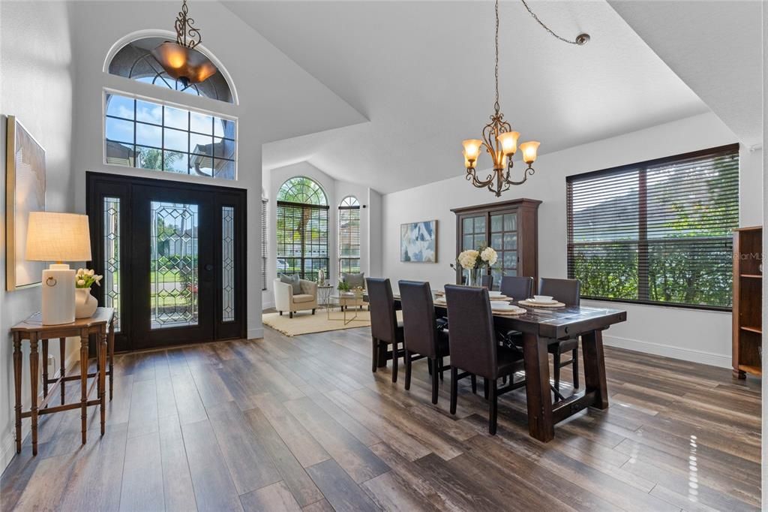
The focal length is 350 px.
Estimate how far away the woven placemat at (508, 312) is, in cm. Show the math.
Edge pixels: (491, 312), (526, 311)
True size ≈ 24.8 cm
Size in the image = √((526 − 491)² + (312 − 311)²) = 35 px
Depth = focal length × true size ÷ size in the image = 350 × 24.8 ÷ 35 = 248.0 cm
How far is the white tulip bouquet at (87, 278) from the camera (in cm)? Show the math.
Edge pixels: (75, 277), (103, 277)
True size ≈ 19.6 cm
Size in the image = 103 − 75 = 28 px
Depth = focal length × true size ÷ size in the image = 350 × 19.6 ÷ 28 = 245.0 cm
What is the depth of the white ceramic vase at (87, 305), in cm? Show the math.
Edge pixels: (86, 288), (86, 318)
True size ≈ 20.5 cm
Size in the image = 318 − 288 = 30 px
Depth = focal length × true size ÷ size in the image = 350 × 20.5 ÷ 30 = 239.2 cm
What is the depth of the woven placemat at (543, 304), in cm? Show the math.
Edge pixels: (518, 303), (564, 305)
True size ≈ 38.4 cm
Size in the image = √((564 − 518)² + (305 − 303)²) = 46 px
Depth = focal length × true size ÷ size in the image = 350 × 38.4 ÷ 46 = 292.2 cm
